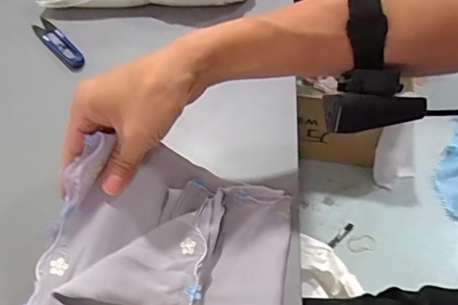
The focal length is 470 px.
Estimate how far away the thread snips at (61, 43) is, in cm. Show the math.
Endpoints: (35, 25), (80, 70)
Actual size ≈ 7.4 cm
Size in pixels = √((80 - 35)² + (70 - 25)²) = 64 px
Depth = focal length · actual size / size in pixels = 470 · 7.4 / 64 = 54.3 cm
